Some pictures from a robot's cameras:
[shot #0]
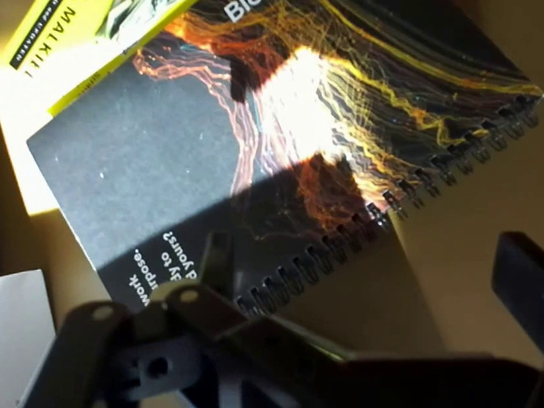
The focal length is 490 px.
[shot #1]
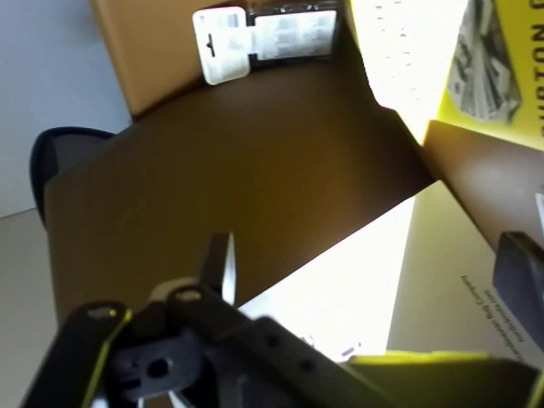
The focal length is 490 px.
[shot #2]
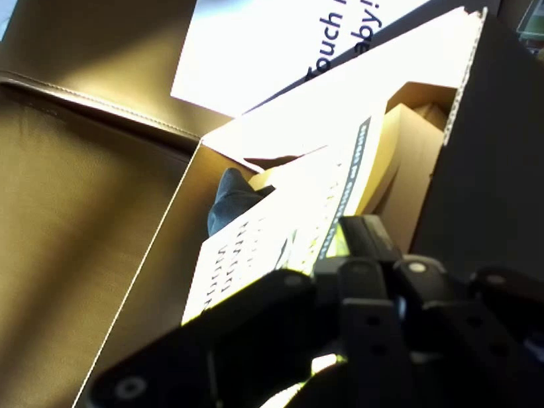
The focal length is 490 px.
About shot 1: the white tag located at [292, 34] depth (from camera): 582 mm.
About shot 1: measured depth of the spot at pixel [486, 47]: 232 mm.
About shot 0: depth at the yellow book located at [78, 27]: 303 mm.
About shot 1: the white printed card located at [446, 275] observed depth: 390 mm.
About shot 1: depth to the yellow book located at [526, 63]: 211 mm.
